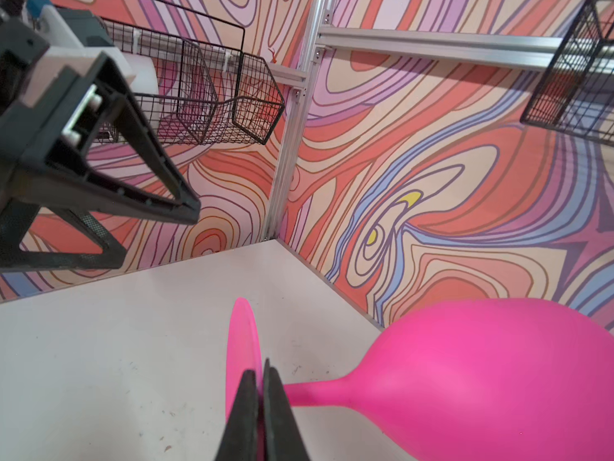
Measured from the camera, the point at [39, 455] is 0.244 m away.
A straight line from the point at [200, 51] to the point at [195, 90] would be 0.062 m long.
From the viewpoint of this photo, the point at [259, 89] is 0.565 m away.
